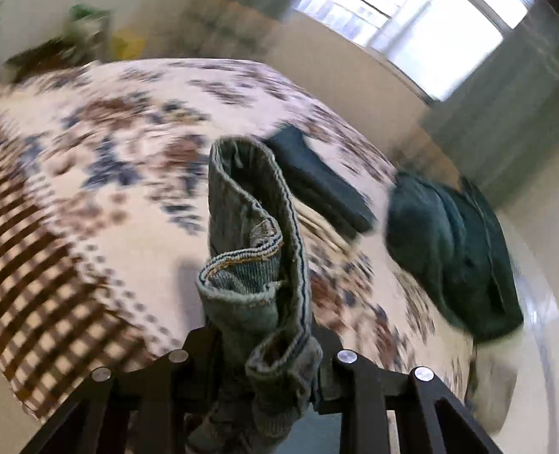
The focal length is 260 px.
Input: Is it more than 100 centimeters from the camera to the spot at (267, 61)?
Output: yes
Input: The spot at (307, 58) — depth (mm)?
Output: 1508 millimeters
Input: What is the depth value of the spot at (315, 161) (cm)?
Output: 59.9 centimeters
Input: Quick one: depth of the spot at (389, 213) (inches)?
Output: 32.4 inches
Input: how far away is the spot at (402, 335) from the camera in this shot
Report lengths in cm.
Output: 56.2 centimeters
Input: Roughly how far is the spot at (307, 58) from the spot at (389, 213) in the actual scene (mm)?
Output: 1325 millimeters
